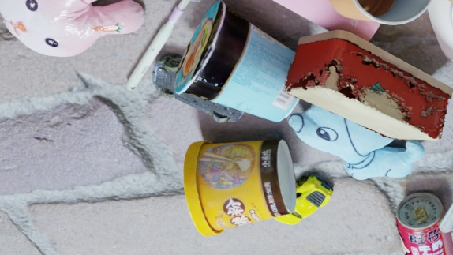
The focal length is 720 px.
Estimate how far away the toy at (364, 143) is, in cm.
86.4
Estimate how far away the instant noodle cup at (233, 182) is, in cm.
90.0
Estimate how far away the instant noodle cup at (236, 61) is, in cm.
79.6
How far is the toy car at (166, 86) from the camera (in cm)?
86.1
